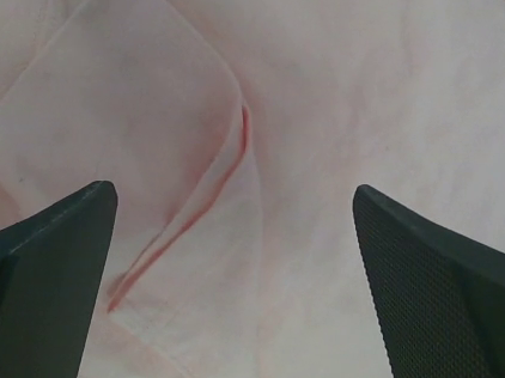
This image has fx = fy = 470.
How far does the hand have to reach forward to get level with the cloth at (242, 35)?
7.2 centimeters
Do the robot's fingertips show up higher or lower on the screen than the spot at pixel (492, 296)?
Higher
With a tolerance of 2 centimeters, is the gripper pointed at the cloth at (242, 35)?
Yes
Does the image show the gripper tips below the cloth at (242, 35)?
Yes
